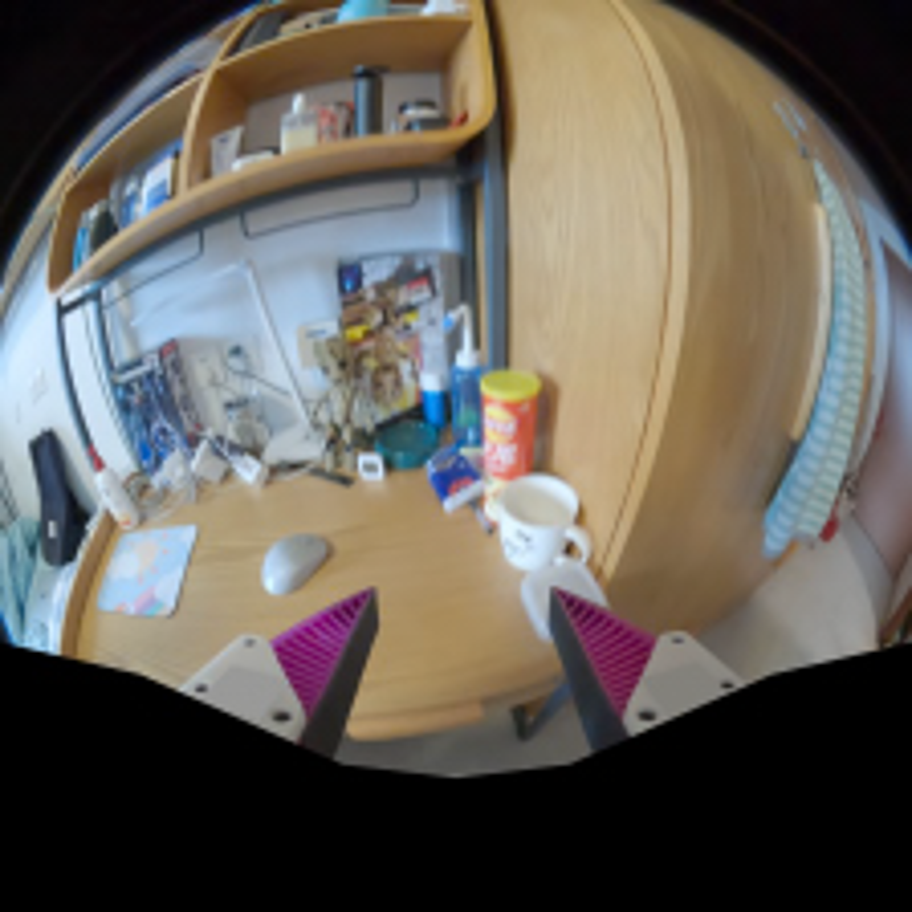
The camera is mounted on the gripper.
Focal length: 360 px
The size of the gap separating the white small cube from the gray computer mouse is 17 centimetres.
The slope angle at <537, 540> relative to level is 87 deg.
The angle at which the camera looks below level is 35 deg.
